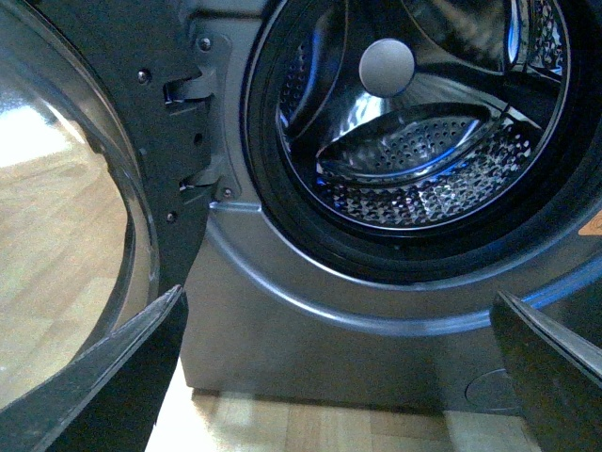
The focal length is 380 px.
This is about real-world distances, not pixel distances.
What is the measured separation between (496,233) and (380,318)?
18.7 centimetres

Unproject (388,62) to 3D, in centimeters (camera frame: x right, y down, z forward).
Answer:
(17.7, -34.2, 75.6)

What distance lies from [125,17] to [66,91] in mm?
94

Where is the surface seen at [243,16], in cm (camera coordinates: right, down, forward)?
(-5.0, -18.8, 32.6)

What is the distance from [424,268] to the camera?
0.487 m

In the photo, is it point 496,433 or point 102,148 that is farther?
point 496,433

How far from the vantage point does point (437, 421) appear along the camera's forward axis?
2.048 ft

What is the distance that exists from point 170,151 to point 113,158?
0.374 feet

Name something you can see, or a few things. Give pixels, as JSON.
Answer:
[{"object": "open door", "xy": [85, 188]}]

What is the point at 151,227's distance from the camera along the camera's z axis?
0.833 feet

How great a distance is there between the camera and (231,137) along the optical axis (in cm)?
38.8

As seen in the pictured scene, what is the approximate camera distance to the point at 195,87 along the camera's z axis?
0.335 metres

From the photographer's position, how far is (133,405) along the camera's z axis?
7.5cm

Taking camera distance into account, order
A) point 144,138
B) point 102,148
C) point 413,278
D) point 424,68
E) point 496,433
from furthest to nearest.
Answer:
1. point 424,68
2. point 496,433
3. point 413,278
4. point 144,138
5. point 102,148

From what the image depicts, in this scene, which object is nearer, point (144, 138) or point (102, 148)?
point (102, 148)

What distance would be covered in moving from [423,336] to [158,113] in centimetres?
43.8

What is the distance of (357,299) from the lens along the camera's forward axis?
0.502 m

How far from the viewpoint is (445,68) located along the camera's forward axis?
728mm
